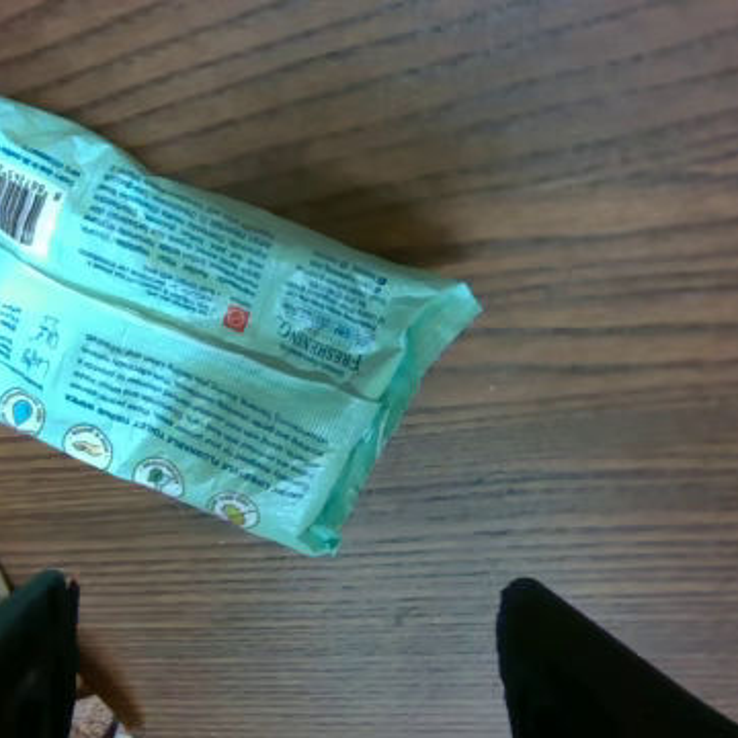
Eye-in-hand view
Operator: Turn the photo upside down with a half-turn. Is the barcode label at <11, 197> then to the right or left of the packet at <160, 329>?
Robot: right
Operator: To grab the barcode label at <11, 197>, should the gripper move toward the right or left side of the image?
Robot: left
